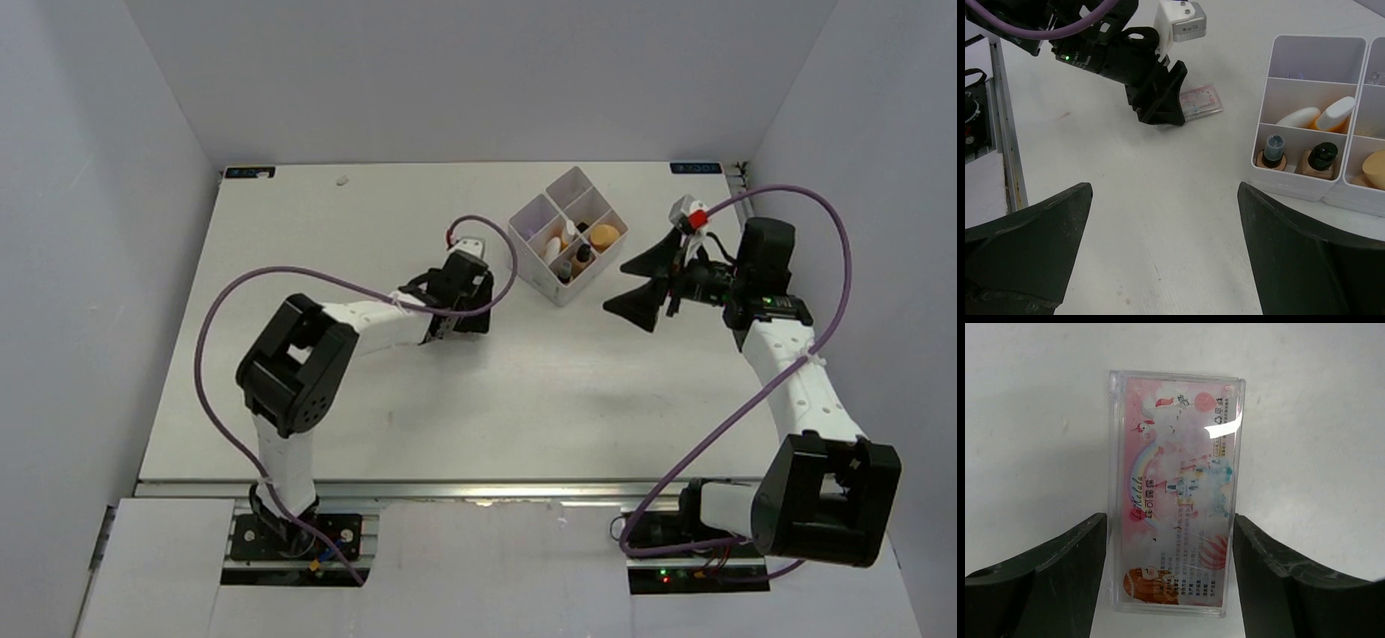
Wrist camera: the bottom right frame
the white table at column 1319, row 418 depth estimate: 149 mm
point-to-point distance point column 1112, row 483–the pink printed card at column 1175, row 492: 35 mm
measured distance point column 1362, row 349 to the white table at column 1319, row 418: 39 mm
